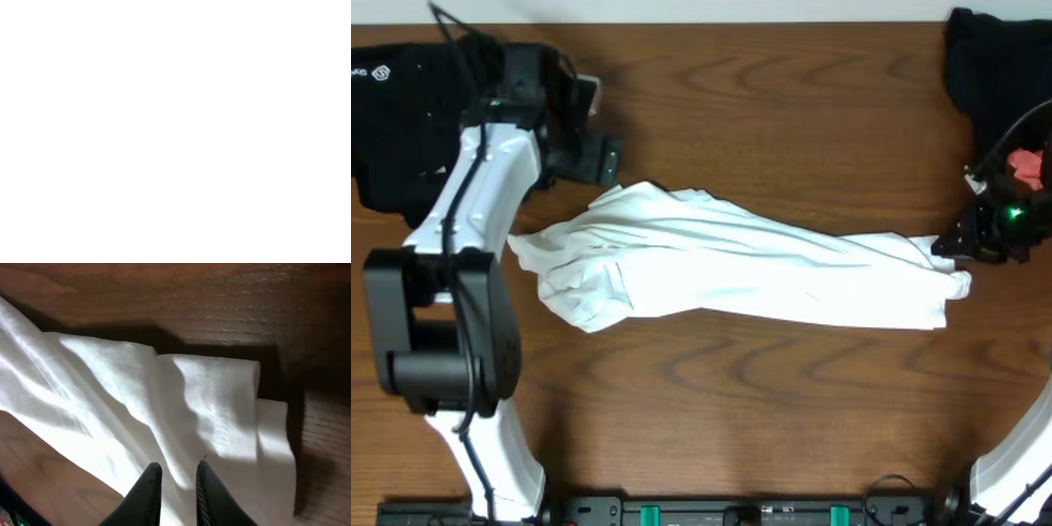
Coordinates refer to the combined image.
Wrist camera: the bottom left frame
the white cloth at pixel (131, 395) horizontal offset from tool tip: Left: 3 cm
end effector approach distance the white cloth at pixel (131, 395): 5 cm
